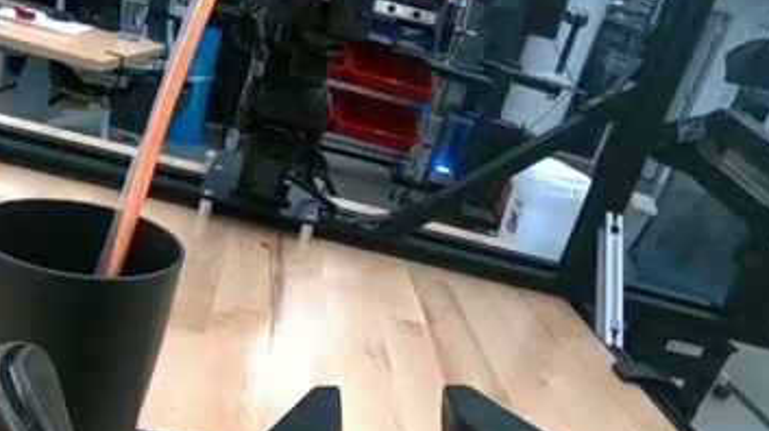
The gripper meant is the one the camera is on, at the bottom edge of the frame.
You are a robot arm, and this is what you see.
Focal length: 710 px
sideways alignment to the black cup = left by 9 cm
the black cup offset from the gripper tips along pointing direction = 13 cm
